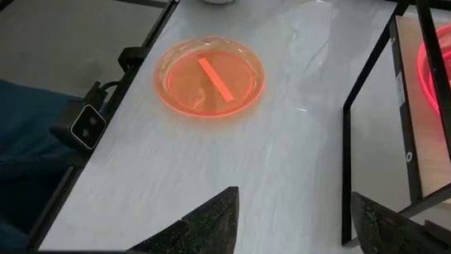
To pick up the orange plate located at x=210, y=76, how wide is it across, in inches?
6.1 inches.
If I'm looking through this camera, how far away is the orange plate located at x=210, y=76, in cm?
39.0 centimeters.
